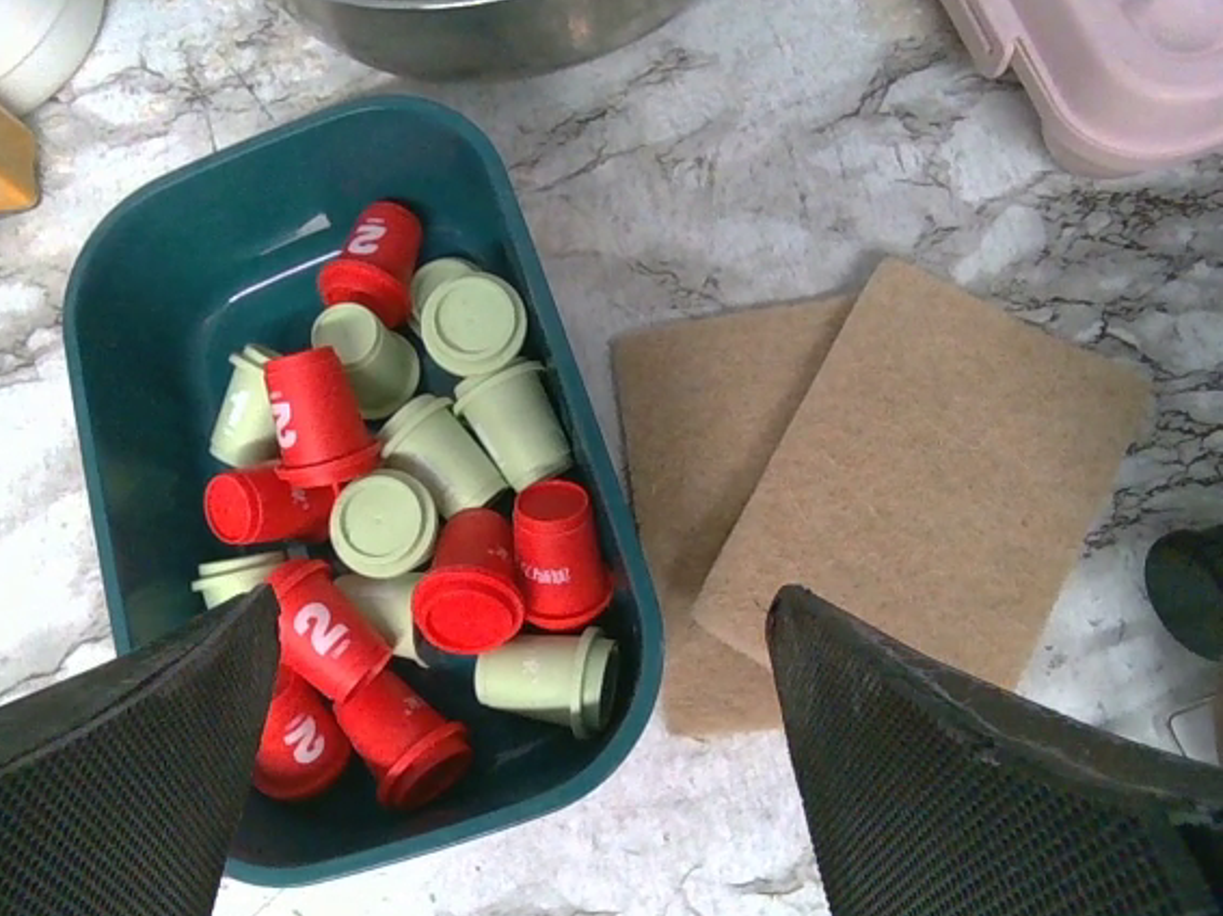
compared to the dark teal storage basket located at <197, 271>, the red coffee capsule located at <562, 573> is more to the right in this shot.
Sliding the dark teal storage basket located at <197, 271> over to the red coffee capsule would move it in the image in this vertical direction: down.
